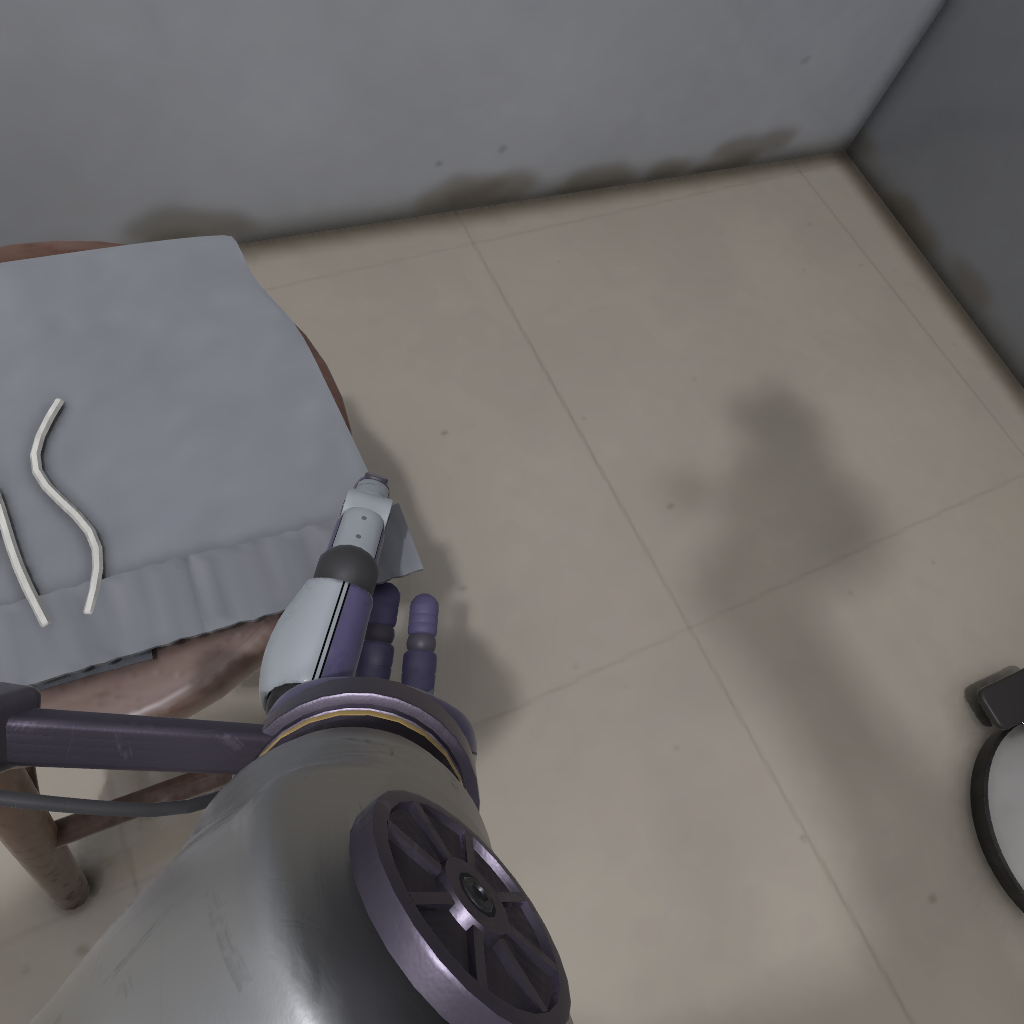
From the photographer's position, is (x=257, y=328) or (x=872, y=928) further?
(x=872, y=928)

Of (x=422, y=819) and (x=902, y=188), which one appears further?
(x=902, y=188)

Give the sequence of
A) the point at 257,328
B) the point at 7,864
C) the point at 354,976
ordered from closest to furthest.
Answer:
the point at 354,976 < the point at 257,328 < the point at 7,864

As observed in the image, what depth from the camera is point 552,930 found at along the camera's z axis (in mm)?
727

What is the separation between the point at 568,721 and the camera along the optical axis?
2.680 ft

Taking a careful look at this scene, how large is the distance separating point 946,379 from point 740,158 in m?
0.489

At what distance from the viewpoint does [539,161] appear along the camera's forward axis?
1089 mm

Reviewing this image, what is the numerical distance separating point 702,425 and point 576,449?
0.187m

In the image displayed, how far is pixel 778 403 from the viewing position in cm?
106.5

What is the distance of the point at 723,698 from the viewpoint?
2.822ft

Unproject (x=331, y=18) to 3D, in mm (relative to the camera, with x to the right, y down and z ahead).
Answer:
(-191, -522, 798)

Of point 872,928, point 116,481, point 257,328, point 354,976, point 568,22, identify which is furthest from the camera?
point 568,22

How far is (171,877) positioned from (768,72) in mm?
1288

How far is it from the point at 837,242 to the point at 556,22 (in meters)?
0.603

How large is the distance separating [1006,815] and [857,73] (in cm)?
107.8

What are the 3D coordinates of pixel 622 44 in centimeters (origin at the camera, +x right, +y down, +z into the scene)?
(14.2, -59.9, 96.7)

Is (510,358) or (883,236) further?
(883,236)

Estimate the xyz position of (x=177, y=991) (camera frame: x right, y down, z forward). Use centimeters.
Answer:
(-4.2, 6.0, 9.4)

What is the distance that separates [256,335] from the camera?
414 mm

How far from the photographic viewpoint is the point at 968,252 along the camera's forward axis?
3.898 feet

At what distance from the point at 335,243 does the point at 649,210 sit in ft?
1.620

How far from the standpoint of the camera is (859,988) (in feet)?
2.473

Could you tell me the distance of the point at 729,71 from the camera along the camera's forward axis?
1.076 m
